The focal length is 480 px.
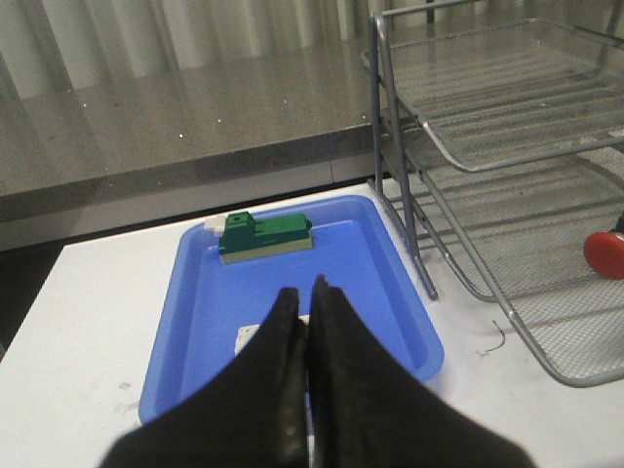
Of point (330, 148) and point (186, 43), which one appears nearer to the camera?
point (330, 148)

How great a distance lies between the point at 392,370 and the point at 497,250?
1.654 ft

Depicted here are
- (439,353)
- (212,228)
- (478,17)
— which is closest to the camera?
(439,353)

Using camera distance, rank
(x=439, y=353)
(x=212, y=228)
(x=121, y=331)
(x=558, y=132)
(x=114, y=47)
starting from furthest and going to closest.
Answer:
(x=114, y=47)
(x=212, y=228)
(x=121, y=331)
(x=558, y=132)
(x=439, y=353)

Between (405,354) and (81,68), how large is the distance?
1097 mm

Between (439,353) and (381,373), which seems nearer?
(381,373)

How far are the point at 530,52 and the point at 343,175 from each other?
1.016ft

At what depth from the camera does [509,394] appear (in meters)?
0.389

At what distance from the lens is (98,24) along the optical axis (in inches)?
45.25

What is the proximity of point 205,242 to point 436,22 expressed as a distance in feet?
3.221

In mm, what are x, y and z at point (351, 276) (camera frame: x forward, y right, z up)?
(547, 44, -73)

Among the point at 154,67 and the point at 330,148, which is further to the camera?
the point at 154,67

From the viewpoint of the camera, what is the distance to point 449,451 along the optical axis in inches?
2.30

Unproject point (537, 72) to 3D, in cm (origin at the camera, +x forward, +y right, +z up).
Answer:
(58.8, 27.5, 17.1)

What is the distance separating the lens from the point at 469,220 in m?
0.594

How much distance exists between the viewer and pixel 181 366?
1.521ft

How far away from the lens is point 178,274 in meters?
0.563

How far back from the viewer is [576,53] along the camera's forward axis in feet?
1.946

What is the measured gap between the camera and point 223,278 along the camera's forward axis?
58.5cm

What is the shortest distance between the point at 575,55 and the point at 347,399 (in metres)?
0.652

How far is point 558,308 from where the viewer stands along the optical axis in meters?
0.461

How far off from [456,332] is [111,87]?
1035mm

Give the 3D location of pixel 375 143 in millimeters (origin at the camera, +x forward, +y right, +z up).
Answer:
(622, 82, 89)
